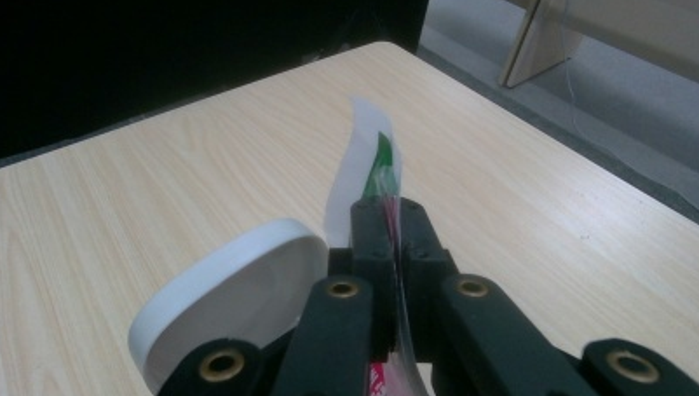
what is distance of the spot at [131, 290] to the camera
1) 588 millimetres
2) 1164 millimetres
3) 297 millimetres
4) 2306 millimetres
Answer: 3
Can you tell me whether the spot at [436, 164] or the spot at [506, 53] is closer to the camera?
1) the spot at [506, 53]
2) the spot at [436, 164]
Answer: 2
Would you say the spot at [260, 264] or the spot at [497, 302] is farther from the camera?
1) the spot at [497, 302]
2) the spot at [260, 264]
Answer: 2
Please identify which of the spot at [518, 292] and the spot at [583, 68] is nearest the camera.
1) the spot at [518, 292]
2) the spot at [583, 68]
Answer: 1
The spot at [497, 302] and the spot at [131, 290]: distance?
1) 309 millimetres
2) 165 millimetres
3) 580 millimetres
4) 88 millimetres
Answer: 1
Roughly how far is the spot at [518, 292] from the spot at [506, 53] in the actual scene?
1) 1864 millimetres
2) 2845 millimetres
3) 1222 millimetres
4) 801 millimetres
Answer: 1
